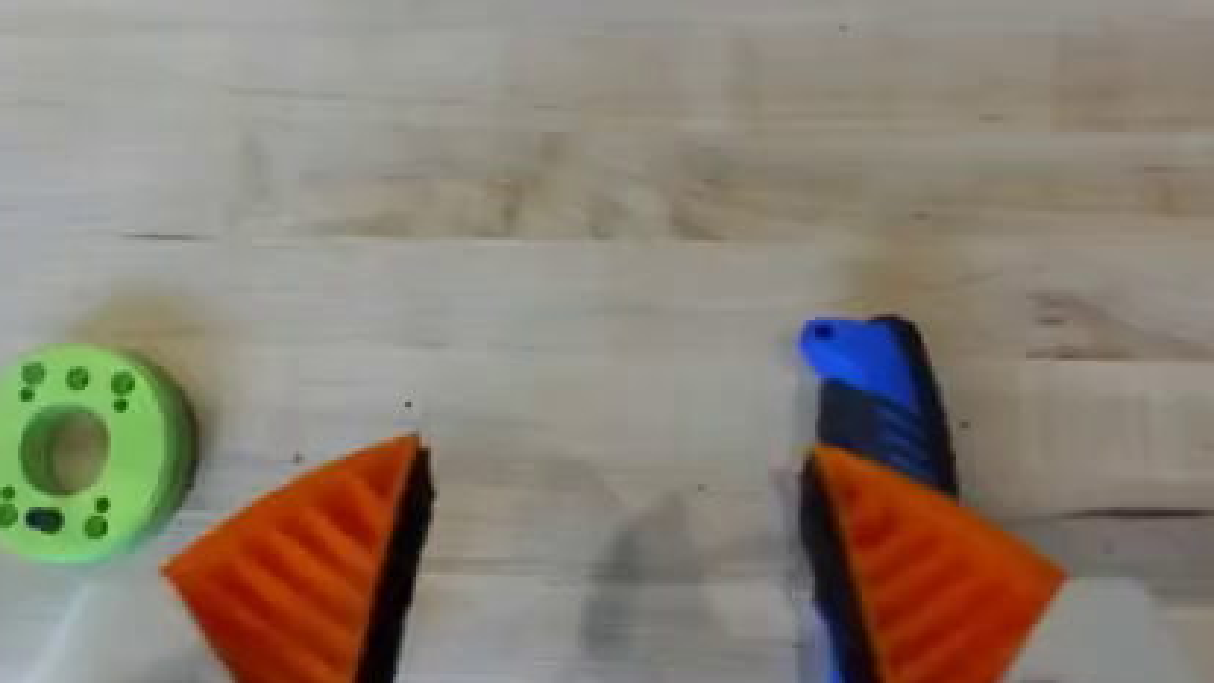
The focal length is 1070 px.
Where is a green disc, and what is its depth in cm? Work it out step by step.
Pixel: (63, 520)
Endpoints: (77, 347), (77, 561)
Apparent size = 561 - 347 = 214 px
Real size ≈ 8.6 cm
Distance from the camera = focal length * real size / apparent size = 1070 * 8.6 / 214 = 43.0 cm
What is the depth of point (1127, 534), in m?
0.398
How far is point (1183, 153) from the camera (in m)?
0.417
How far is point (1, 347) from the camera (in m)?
0.457
